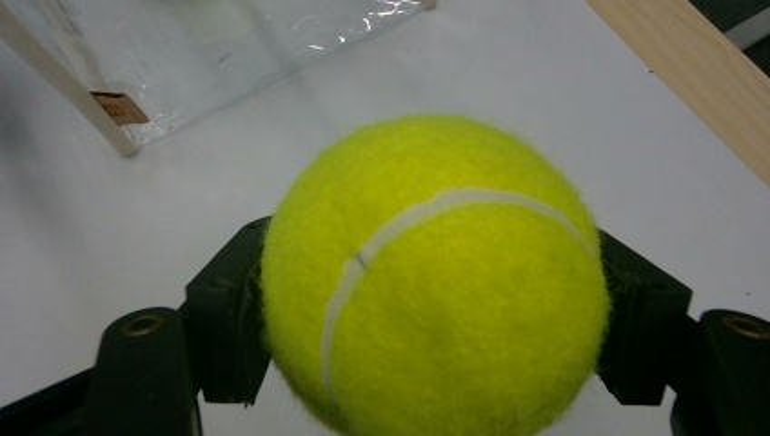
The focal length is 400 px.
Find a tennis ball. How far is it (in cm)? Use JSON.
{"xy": [436, 300], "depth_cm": 5.5}
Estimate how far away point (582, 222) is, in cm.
6.9
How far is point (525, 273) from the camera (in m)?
0.058
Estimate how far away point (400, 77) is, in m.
0.284
